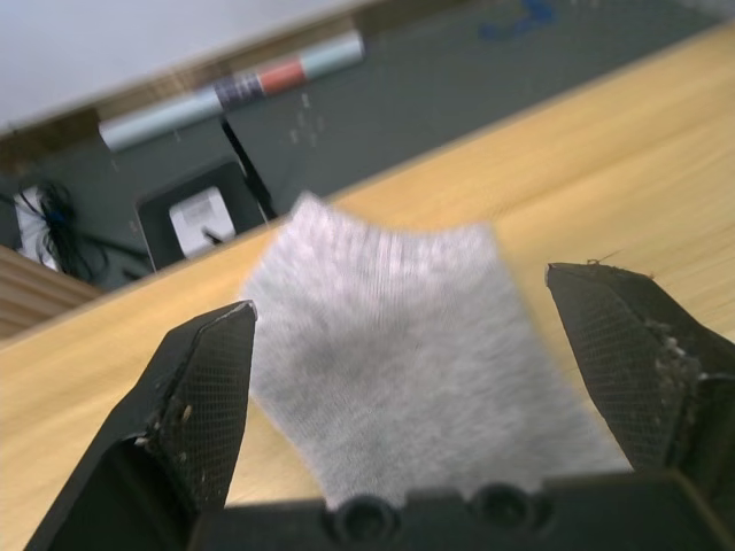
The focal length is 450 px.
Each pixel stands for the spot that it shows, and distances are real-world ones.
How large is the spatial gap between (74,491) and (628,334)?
8.4 cm

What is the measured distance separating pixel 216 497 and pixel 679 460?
0.239 ft

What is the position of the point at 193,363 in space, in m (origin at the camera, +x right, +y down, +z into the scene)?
(-0.029, 0.015, 0.073)

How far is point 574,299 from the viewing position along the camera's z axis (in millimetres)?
97

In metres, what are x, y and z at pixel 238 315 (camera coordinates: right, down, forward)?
(-0.028, 0.009, 0.098)

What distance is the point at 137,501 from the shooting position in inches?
2.45

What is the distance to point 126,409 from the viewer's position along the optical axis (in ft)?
0.213

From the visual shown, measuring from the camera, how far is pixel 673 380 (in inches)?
2.53

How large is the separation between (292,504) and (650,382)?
0.057 m

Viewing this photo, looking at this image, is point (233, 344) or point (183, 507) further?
point (233, 344)

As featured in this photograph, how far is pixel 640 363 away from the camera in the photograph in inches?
2.83

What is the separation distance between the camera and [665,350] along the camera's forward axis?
65 mm

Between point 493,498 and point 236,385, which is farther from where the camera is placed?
point 236,385

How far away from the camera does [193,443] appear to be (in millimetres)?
70

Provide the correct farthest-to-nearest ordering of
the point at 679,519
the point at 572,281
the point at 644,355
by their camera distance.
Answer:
the point at 572,281 → the point at 644,355 → the point at 679,519

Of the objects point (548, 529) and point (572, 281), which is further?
point (572, 281)

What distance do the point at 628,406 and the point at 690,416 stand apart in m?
0.015

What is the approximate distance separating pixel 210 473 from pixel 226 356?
2.2 cm

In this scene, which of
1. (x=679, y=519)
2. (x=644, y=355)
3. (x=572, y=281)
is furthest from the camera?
(x=572, y=281)

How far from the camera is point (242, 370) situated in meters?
0.100

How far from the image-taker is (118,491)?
60mm

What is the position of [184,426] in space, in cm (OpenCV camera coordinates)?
(-2.8, 2.3, 6.8)

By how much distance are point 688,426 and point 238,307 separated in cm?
8.4
